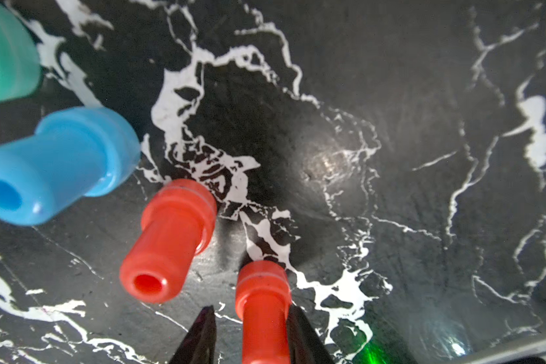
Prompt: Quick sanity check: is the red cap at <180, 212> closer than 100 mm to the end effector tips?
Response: yes

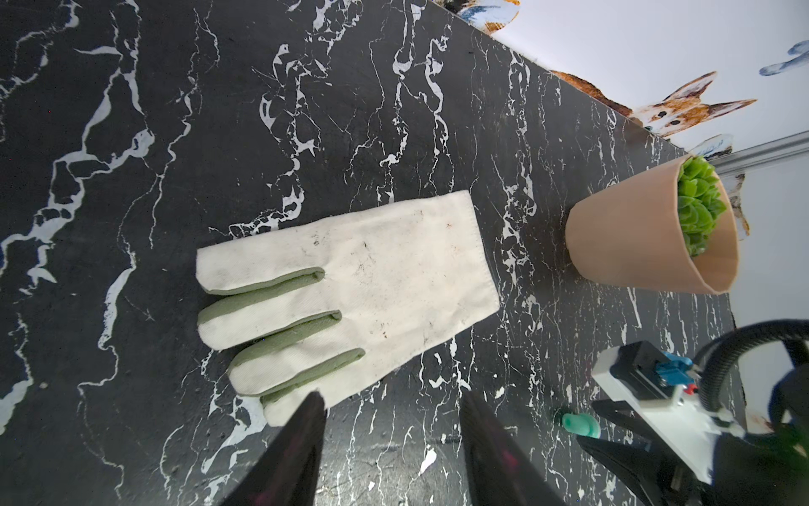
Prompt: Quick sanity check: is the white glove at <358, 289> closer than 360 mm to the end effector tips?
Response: yes

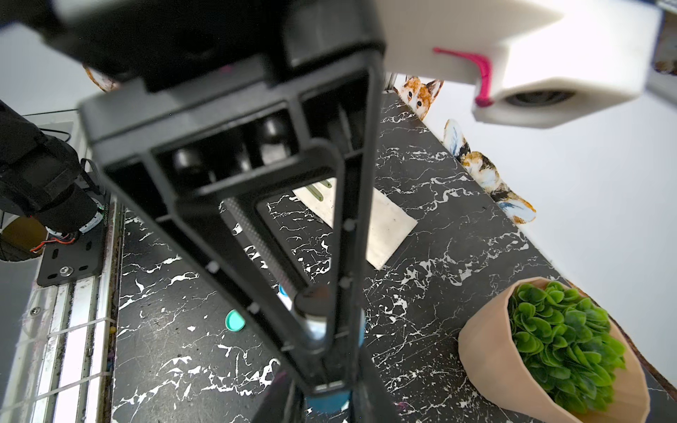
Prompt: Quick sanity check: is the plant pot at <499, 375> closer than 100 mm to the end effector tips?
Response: no

